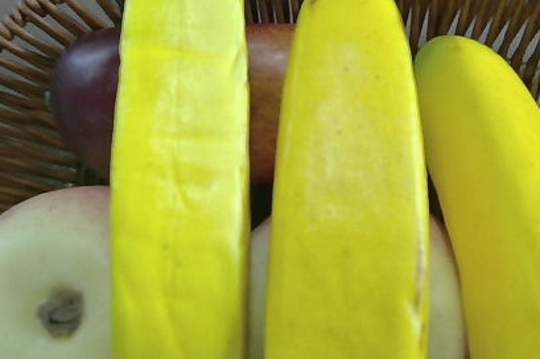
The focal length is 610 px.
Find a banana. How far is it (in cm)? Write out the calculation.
Location: (345, 314)
Opposite edges: (274, 203), (427, 205)
Apparent span = sqrt((427 - 274)^2 + (205 - 203)^2) = 153 px
True span ≈ 3.2 cm
Distance = focal length * true span / apparent span = 610 * 3.2 / 153 = 12.8 cm
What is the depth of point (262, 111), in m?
0.181
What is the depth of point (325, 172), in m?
0.127
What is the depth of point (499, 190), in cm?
15.4
